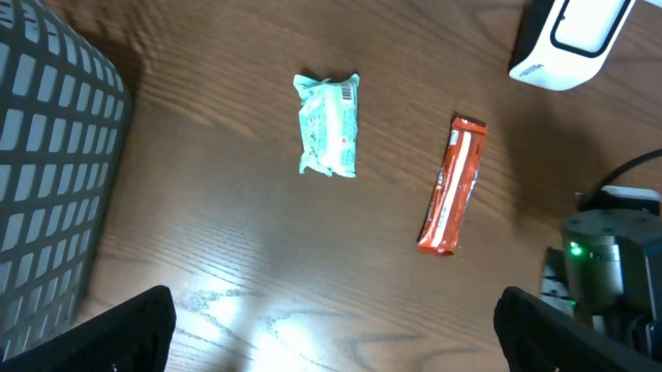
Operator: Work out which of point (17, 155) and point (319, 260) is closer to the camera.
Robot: point (17, 155)
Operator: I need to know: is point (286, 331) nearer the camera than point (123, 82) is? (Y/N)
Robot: N
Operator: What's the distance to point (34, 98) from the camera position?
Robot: 22.3 cm
